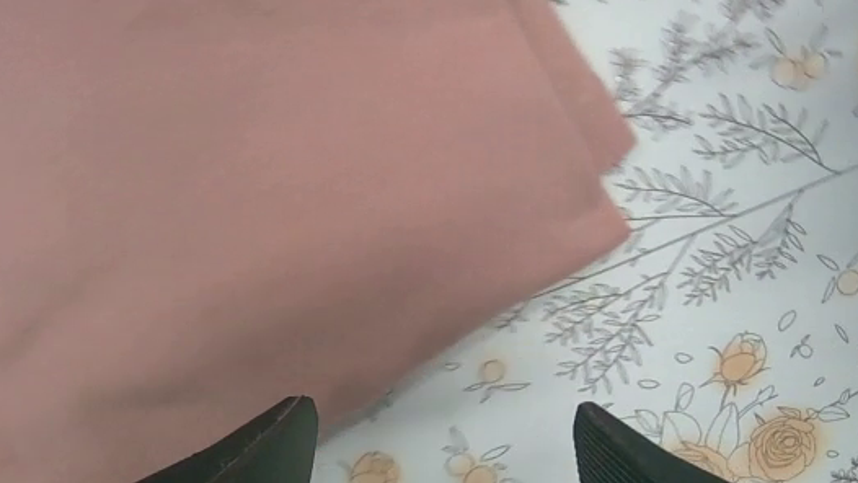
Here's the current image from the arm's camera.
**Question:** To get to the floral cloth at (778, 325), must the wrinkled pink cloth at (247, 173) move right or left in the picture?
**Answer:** right

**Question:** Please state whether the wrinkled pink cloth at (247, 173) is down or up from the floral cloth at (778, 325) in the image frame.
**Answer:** up

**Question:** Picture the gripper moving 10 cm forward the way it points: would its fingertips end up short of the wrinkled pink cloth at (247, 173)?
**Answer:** no

